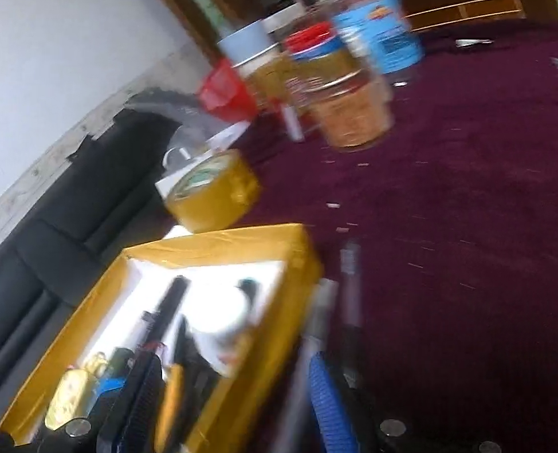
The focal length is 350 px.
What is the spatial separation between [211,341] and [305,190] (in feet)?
0.71

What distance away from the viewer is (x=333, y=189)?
339 mm

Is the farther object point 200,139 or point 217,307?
point 200,139

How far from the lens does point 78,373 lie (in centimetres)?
25.7

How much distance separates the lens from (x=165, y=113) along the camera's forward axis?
1.30 meters

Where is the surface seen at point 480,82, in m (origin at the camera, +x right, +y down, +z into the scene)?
(0.253, -0.183, 0.358)

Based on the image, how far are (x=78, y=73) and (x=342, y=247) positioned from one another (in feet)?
5.06

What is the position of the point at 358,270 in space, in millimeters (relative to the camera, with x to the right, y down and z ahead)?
(56, 29, 242)

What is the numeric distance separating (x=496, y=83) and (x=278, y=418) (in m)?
0.42

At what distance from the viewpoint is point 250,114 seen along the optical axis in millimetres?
1124

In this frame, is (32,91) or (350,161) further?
(32,91)

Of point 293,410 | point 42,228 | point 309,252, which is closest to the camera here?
point 293,410

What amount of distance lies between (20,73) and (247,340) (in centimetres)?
156.8

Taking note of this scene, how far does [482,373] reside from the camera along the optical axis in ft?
0.48

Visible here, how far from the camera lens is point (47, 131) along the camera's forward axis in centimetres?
119.3

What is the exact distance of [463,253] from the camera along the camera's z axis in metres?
0.21

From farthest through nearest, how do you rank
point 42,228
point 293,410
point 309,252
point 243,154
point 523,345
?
1. point 42,228
2. point 243,154
3. point 309,252
4. point 293,410
5. point 523,345

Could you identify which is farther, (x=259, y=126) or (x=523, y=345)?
(x=259, y=126)

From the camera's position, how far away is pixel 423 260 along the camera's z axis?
0.723ft

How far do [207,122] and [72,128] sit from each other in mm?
601

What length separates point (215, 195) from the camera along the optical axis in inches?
14.71

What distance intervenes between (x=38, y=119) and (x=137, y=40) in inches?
25.31

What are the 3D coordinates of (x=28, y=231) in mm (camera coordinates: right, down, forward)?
(-855, -9, 996)
